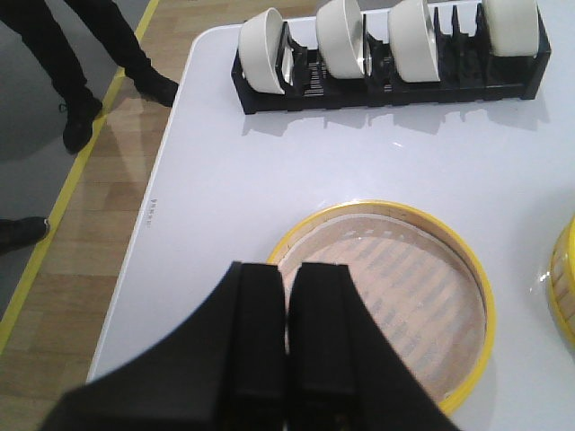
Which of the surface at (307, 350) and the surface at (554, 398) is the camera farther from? surface at (554, 398)
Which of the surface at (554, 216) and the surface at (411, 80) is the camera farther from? surface at (411, 80)
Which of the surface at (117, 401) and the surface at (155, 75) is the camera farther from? surface at (155, 75)
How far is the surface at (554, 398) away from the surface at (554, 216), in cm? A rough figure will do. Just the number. 20
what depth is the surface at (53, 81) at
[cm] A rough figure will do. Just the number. 179
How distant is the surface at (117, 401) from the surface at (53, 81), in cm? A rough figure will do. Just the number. 202
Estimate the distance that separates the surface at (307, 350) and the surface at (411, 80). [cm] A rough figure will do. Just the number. 58
